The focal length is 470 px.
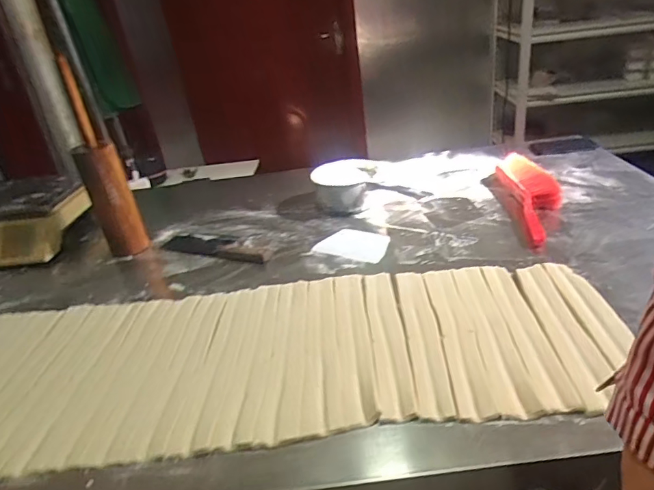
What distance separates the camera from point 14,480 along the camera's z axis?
1.891 feet

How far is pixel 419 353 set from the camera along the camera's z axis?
2.177 feet

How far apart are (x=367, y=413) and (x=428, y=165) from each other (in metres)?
0.91

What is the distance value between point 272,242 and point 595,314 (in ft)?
2.07

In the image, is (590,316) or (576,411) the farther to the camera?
(590,316)

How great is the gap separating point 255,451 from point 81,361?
0.38 m

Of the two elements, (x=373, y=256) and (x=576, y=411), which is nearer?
(x=576, y=411)

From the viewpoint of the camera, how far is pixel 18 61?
4.989 ft

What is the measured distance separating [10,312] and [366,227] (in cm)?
70.9

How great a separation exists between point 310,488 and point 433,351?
0.25 metres

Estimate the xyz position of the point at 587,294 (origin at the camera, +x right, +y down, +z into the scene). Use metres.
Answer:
(0.408, 0.077, 0.714)

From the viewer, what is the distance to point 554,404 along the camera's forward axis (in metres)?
0.54

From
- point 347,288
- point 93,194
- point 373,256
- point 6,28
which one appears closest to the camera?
point 347,288

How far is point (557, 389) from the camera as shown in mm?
554

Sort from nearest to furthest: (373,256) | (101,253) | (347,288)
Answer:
(347,288)
(373,256)
(101,253)

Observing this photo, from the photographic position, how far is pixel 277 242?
1.03 metres

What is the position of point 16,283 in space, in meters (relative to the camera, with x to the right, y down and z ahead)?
(-0.671, 0.083, 1.066)

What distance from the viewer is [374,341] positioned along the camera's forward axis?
2.308ft

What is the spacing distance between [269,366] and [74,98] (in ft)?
2.17

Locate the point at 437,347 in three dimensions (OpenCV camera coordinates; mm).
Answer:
(158, 147, 665)

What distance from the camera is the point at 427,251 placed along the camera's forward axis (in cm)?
91.5

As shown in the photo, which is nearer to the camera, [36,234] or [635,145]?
[36,234]

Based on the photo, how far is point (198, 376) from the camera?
695mm
